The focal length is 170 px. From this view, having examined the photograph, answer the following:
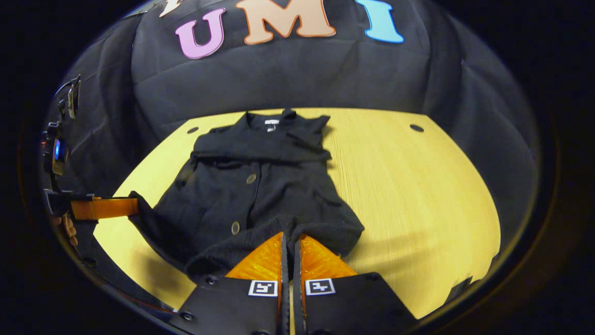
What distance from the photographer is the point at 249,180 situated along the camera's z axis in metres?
0.284

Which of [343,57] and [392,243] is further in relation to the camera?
[343,57]

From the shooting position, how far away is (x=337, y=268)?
0.277 feet

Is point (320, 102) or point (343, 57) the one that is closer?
point (343, 57)

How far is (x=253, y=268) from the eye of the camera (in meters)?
0.084

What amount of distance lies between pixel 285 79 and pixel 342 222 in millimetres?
612

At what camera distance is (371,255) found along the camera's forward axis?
17.6 centimetres

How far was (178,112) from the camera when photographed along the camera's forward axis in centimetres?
70.0

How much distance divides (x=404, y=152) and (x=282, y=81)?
0.520 metres

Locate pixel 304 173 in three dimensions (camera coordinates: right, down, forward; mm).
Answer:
(13, 11, 296)

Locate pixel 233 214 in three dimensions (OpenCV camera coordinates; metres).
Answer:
(-0.093, 0.078, 0.228)

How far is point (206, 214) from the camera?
23.1cm

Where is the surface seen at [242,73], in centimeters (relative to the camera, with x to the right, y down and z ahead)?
(-21.5, -44.4, 57.9)

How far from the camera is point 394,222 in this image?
0.211 meters

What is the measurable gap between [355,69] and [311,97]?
0.221 m

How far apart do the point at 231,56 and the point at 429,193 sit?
808 mm

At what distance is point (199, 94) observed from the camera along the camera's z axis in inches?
25.20

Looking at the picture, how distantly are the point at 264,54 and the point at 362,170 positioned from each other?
1.959 ft

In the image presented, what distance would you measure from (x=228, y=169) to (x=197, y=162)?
88 millimetres

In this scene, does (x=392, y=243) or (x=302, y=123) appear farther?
(x=302, y=123)

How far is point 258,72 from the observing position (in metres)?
0.576

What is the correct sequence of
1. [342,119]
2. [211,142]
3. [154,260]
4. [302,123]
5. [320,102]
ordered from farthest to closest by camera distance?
[320,102], [342,119], [302,123], [211,142], [154,260]

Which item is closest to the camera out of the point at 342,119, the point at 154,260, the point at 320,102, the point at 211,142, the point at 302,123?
the point at 154,260
